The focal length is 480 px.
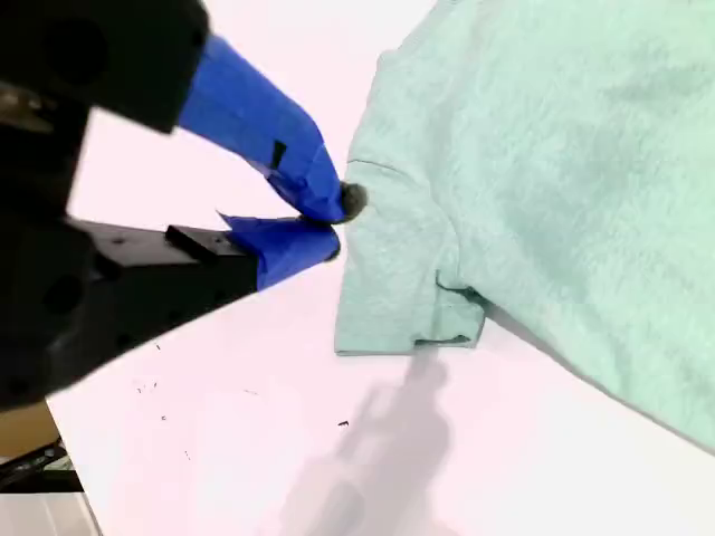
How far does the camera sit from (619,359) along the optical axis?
0.144m

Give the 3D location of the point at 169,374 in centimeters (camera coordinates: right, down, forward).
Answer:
(-12.2, 7.3, 27.9)

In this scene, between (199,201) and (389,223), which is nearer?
(389,223)

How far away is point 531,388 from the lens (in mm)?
157

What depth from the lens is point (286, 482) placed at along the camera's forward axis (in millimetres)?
207

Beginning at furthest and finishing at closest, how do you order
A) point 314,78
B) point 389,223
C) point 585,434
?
point 314,78
point 389,223
point 585,434

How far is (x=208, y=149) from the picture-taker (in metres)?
0.326

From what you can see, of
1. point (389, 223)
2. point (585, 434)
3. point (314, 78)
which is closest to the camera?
point (585, 434)

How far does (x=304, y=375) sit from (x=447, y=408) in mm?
74

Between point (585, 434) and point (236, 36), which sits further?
point (236, 36)

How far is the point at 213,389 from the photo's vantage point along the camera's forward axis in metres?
0.252

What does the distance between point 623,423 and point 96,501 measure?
291 mm

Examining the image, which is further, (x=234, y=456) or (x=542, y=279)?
(x=234, y=456)

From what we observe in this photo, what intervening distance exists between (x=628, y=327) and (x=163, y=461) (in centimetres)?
24.0

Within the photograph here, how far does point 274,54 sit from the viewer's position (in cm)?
30.7

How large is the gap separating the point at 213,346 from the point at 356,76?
0.176 metres

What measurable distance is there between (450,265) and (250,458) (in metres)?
0.136

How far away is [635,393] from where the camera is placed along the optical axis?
0.459 ft

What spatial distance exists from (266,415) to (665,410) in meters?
0.162

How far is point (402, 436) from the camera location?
0.180 m

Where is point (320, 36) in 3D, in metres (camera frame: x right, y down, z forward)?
(-0.036, -0.141, 0.282)

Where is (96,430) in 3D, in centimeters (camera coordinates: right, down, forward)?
(-17.7, 11.8, 30.6)

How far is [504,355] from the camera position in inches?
6.52
